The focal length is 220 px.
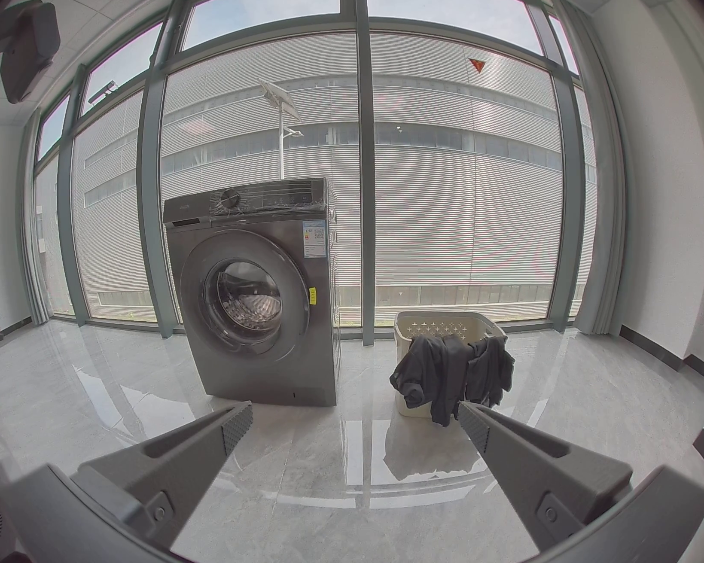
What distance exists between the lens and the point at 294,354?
2.436 ft

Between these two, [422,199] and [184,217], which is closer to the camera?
[184,217]

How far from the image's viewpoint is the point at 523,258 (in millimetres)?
1323

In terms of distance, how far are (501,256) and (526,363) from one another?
0.70 metres

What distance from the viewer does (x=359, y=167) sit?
1200 mm

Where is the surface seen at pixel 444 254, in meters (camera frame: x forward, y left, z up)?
(1.324, -0.574, 0.174)

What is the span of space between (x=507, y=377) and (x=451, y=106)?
1457mm

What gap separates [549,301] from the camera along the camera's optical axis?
4.569 ft

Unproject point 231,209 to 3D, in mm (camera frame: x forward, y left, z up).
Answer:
(615, 366, 222)

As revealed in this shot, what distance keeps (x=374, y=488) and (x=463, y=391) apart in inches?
15.52

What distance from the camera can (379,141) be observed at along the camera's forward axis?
1159 mm

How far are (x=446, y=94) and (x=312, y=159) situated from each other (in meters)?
0.92

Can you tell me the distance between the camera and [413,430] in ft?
2.26

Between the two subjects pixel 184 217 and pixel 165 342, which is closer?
pixel 184 217

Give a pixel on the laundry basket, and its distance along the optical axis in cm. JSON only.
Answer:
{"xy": [443, 321], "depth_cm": 88.3}

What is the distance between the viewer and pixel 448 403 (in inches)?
23.90

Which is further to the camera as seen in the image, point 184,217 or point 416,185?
point 416,185

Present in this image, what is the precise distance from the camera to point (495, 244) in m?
1.30
